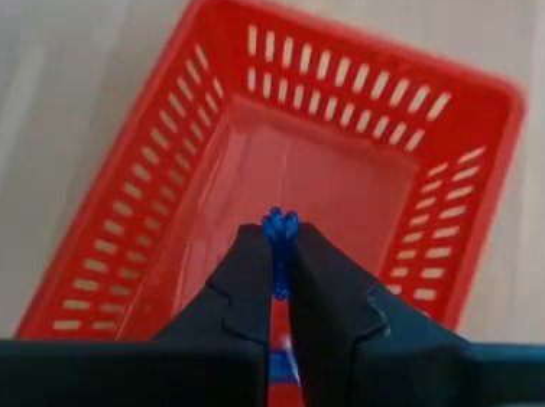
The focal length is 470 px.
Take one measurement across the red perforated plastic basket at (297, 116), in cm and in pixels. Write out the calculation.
True size ≈ 11.4 cm
Opposite edges: (107, 157), (471, 276)
Apparent size = √((471 - 107)² + (276 - 157)²) = 383 px
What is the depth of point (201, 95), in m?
0.185
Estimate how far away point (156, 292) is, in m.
0.189
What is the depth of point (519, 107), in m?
0.140
